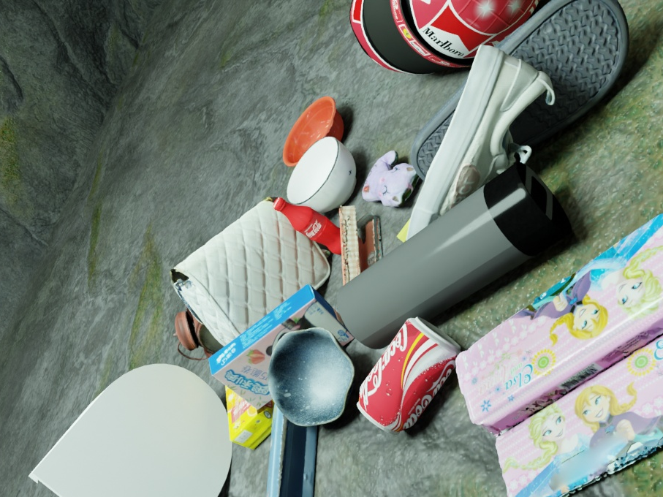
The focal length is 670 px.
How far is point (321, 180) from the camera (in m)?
0.945
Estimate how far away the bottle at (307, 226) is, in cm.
88.7
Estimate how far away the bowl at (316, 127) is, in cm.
108.8
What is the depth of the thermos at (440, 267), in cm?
67.5
